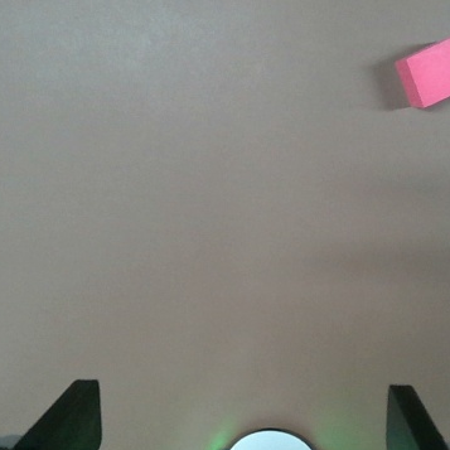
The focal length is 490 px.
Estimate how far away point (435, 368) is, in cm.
71.0
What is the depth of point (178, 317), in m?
0.699
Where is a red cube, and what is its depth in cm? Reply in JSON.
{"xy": [435, 73], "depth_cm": 54.8}
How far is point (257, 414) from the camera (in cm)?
73.7
